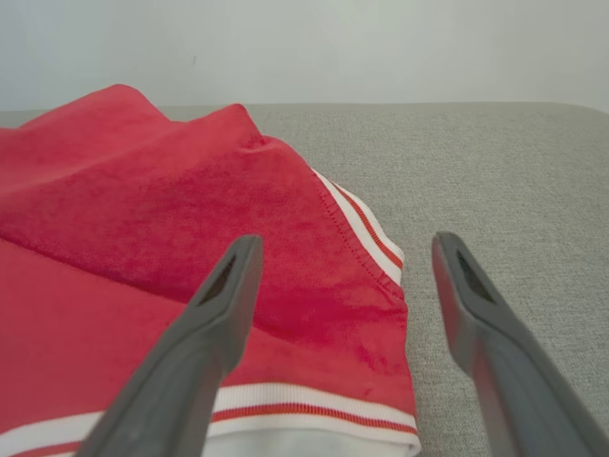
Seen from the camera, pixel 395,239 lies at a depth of 245 mm.
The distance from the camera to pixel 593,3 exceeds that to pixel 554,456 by 482 mm.
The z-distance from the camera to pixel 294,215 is 202 mm.
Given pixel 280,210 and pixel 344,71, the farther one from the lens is pixel 344,71.
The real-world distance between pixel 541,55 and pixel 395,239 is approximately 515 mm.
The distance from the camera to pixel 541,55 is 581 mm.
